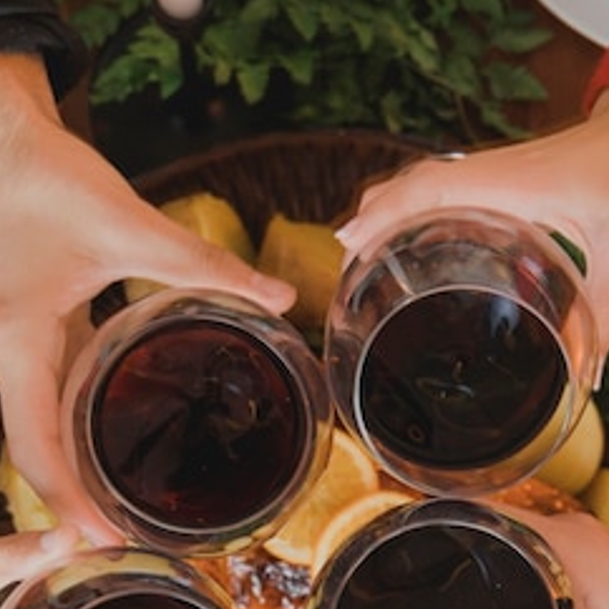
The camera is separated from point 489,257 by 835 mm.
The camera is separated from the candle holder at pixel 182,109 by 996 mm.
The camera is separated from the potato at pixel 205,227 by 922 mm.
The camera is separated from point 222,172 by 957 mm.
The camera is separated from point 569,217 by 884 mm.
